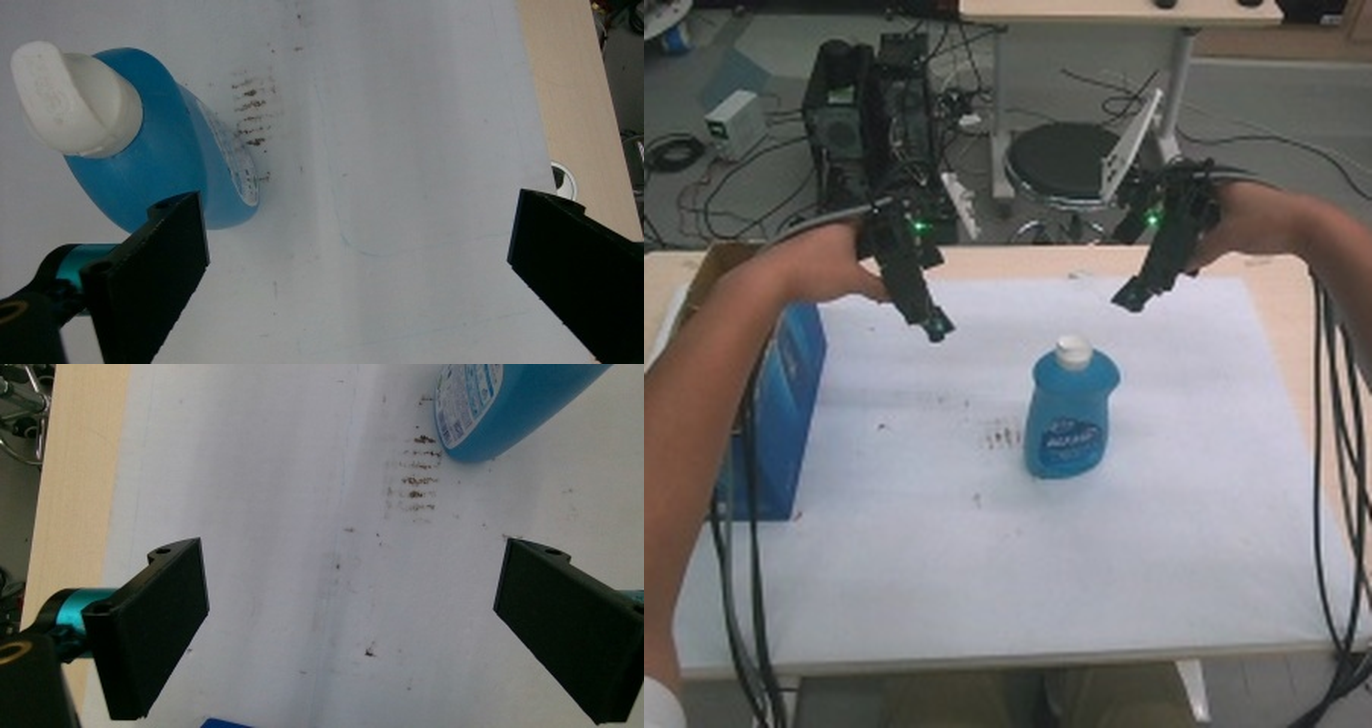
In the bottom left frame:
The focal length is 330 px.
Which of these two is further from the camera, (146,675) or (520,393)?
(520,393)

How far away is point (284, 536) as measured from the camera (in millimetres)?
280

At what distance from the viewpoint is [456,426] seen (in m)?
0.229

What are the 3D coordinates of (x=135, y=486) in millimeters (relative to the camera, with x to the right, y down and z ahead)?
(-166, -54, 293)

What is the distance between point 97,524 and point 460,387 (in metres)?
0.331

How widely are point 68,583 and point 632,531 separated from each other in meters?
0.493

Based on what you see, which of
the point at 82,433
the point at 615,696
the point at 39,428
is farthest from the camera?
the point at 39,428

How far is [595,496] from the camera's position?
255mm

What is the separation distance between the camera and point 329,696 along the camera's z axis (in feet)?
0.909

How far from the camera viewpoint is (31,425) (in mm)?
930

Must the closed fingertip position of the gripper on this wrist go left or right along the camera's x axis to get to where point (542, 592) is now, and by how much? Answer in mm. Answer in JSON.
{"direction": "right", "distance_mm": 46}

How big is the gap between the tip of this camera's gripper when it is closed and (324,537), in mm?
164

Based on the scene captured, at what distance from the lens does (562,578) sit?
0.250 ft

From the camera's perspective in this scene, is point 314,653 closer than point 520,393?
No

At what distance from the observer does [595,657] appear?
2.65 inches

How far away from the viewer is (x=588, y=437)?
10.07 inches

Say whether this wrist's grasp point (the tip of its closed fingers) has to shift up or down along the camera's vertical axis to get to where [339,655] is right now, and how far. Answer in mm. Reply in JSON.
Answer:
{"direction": "down", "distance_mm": 85}

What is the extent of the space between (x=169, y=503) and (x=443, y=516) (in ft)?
0.767

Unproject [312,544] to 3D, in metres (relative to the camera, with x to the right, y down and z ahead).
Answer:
(-0.008, -0.001, 0.277)

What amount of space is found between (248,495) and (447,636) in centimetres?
20.3

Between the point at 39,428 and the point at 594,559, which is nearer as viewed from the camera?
the point at 594,559

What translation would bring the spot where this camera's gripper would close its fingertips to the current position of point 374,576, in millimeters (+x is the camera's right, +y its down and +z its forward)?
(33, 18, 159)

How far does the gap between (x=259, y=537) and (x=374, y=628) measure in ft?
0.405

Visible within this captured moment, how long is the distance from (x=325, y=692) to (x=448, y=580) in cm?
13.9

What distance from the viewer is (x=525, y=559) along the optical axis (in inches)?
3.54

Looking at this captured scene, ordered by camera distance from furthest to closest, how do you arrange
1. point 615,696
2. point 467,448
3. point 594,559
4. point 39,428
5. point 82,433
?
point 39,428
point 82,433
point 594,559
point 467,448
point 615,696

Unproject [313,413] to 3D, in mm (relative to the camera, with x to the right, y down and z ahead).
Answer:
(-7, -112, 277)
